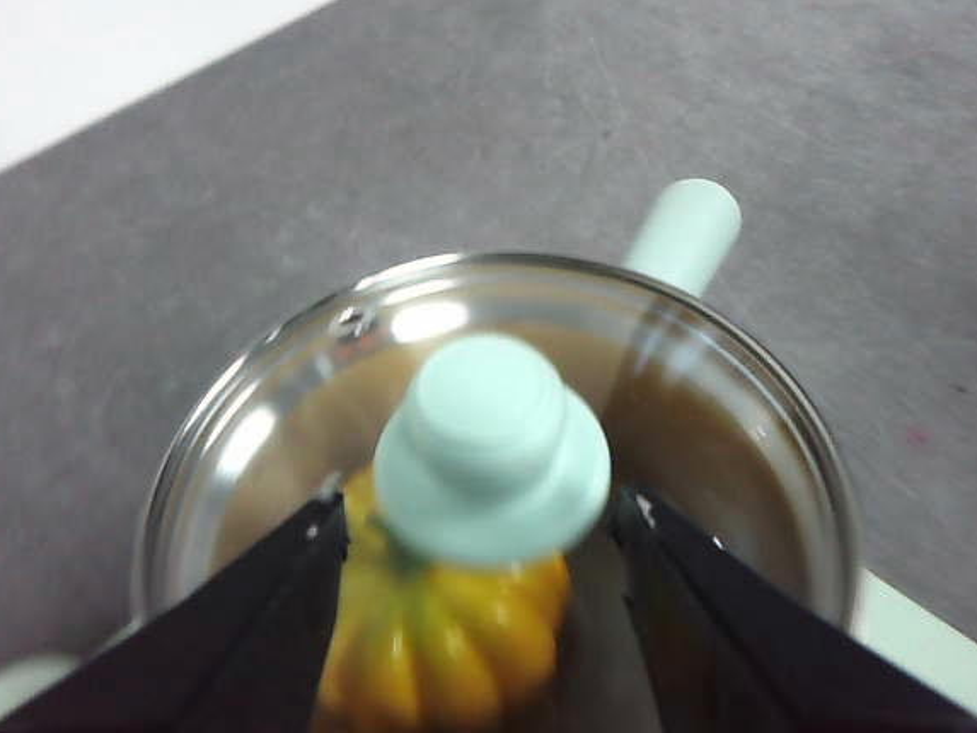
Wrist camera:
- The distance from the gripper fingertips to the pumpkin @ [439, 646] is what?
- 3.6 cm
